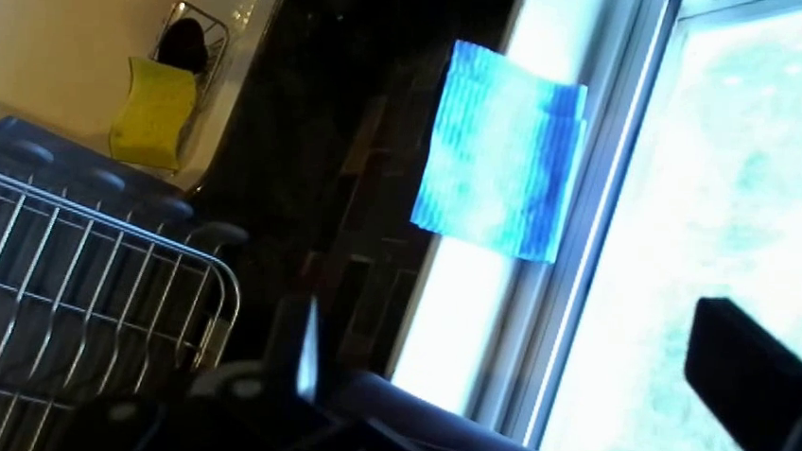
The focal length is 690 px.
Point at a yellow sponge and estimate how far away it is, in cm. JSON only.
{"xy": [145, 130], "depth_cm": 77.7}
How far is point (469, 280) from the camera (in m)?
0.61
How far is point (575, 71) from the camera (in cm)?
65.0
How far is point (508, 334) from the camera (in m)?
0.62
